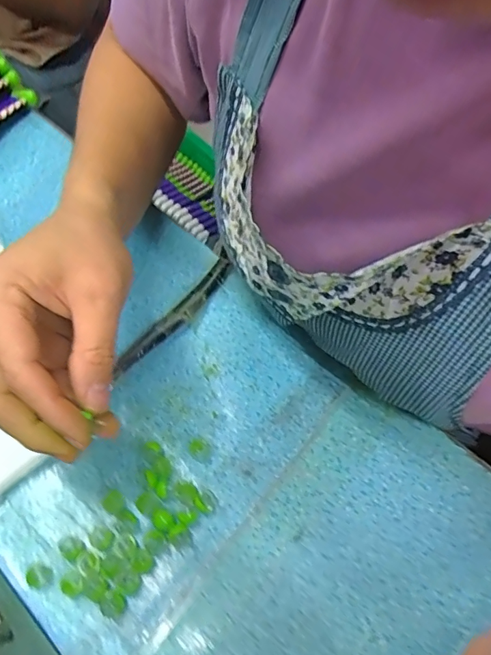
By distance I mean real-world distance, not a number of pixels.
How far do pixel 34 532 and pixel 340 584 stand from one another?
0.174m

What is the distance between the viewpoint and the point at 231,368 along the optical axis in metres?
0.300

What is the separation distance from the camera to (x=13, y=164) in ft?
1.275

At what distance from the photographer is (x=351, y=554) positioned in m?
0.249

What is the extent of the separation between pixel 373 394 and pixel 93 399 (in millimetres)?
189

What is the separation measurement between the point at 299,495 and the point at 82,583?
13.1 cm

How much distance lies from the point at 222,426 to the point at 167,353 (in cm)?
6.6

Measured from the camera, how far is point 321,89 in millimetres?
208

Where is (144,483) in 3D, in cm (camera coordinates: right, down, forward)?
(-5.9, 9.2, 24.7)

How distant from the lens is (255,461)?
0.885ft

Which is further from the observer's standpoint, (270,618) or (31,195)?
(31,195)

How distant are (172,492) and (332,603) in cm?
10.6

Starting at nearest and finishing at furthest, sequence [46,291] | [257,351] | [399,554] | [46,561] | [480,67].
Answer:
[480,67], [46,291], [46,561], [399,554], [257,351]

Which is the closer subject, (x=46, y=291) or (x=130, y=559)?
(x=46, y=291)

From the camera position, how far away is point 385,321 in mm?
237

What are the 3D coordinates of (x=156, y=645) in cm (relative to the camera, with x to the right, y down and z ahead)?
(-4.6, 16.3, 21.1)

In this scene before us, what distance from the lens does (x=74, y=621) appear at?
0.212m

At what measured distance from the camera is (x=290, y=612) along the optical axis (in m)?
0.229

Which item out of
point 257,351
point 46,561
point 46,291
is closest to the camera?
point 46,291

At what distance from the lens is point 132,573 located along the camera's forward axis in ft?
0.731

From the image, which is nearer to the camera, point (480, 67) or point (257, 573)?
point (480, 67)

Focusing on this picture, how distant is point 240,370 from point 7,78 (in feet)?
1.190

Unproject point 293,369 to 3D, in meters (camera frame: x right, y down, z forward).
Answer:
(0.033, 0.030, 0.310)
